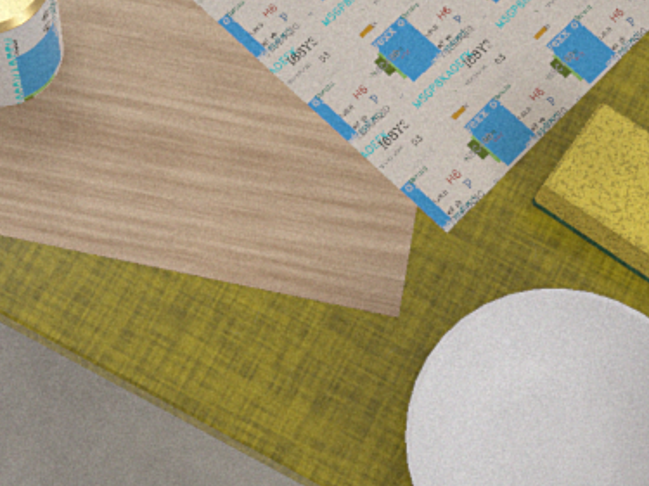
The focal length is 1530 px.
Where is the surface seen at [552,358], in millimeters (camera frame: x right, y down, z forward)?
(129, 65, 881)

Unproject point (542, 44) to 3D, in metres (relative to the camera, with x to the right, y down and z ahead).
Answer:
(0.134, -0.123, 0.952)

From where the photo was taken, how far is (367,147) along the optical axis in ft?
3.02

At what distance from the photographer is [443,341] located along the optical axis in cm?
83.7

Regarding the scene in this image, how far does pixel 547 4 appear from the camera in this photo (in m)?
0.96

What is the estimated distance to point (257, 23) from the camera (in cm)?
93.6

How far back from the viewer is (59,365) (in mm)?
1789

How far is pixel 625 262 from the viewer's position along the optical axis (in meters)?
0.91

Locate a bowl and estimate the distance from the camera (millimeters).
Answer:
(566, 450), 874 millimeters

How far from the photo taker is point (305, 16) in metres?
0.94

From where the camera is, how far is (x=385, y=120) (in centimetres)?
92.5
